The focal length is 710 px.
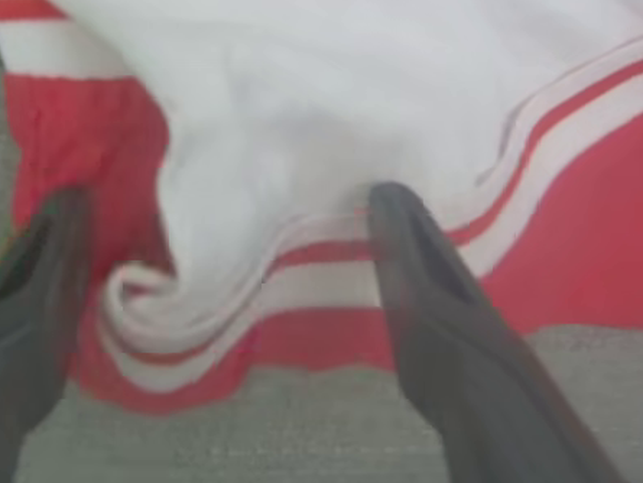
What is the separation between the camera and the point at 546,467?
7.0 cm

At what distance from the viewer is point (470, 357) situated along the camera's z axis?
0.261 feet

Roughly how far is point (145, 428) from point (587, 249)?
0.349 feet

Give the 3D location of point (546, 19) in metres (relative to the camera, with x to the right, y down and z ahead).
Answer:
(0.045, -0.045, 0.142)

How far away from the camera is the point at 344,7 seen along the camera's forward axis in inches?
4.70

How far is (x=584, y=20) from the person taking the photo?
0.477 ft

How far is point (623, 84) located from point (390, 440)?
9.0 cm

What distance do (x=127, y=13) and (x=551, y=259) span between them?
0.108m

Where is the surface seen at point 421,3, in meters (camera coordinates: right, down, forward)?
(0.018, -0.043, 0.127)

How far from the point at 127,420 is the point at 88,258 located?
44 mm

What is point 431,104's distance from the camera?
126 millimetres

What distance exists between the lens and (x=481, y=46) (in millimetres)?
134

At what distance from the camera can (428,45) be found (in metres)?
0.127

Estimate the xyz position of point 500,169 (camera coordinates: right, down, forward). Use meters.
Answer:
(0.034, -0.014, 0.140)

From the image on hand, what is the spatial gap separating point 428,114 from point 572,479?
7.2 cm

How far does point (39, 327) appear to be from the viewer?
80 millimetres

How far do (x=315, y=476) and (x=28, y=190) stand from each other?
0.087m

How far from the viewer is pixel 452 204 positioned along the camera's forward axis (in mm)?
136
